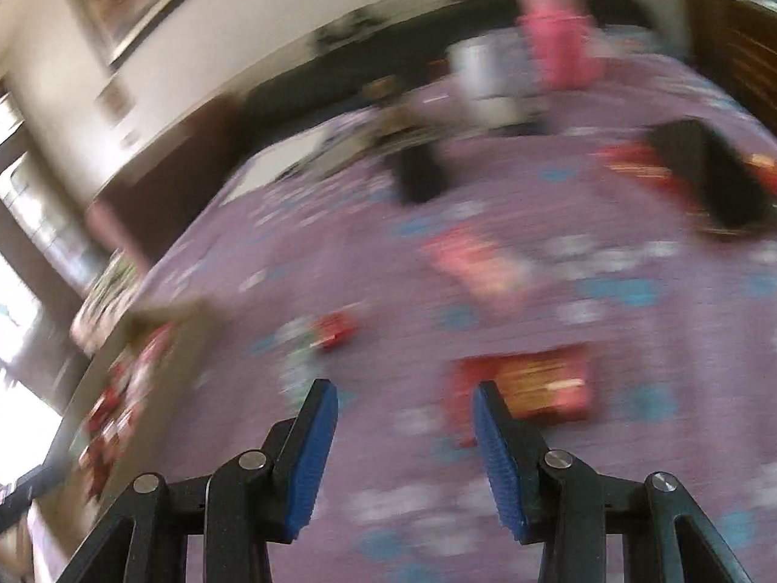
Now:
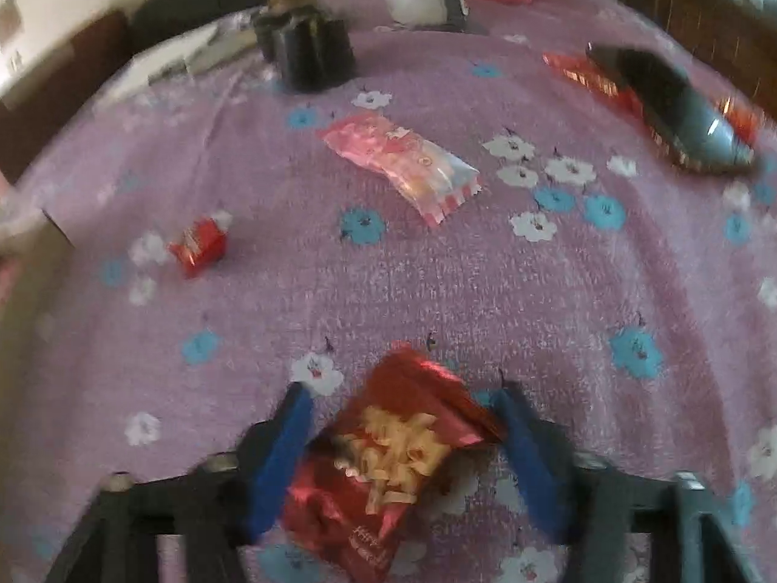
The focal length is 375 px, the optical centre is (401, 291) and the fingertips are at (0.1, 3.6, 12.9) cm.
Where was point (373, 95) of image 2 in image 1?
[464, 206]
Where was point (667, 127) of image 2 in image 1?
[703, 202]
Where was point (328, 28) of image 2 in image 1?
[426, 150]
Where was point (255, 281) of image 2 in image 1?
[378, 356]
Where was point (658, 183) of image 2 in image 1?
[690, 257]
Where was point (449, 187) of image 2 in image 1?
[522, 285]
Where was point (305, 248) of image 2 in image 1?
[416, 333]
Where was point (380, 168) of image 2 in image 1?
[472, 272]
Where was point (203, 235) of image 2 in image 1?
[336, 321]
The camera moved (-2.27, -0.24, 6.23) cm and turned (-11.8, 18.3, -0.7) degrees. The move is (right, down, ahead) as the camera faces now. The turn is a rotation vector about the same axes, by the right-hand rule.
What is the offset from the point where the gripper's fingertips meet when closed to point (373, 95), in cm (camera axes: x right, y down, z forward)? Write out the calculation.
Match in image 1: (464, 206)
Lens distortion: too large to triangulate
Estimated depth: about 23.4 cm
Right of the camera: about -1.9 cm
Down from the camera: about -13.6 cm
From the fingertips = (right, down, depth) - fingertips = (-1.9, -13.6, 23.4) - (0.1, 3.6, 12.9) = (-2.0, -17.2, 10.5) cm
Between the fingers? no
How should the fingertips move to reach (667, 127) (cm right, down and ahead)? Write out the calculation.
Match in image 1: (703, 202)
Lens distortion: too large to triangulate
Estimated depth: about 18.0 cm
Right of the camera: about 17.3 cm
Down from the camera: about -10.6 cm
From the fingertips = (right, down, depth) - fingertips = (17.3, -10.6, 18.0) - (0.1, 3.6, 12.9) = (17.2, -14.2, 5.1) cm
Between the fingers? no
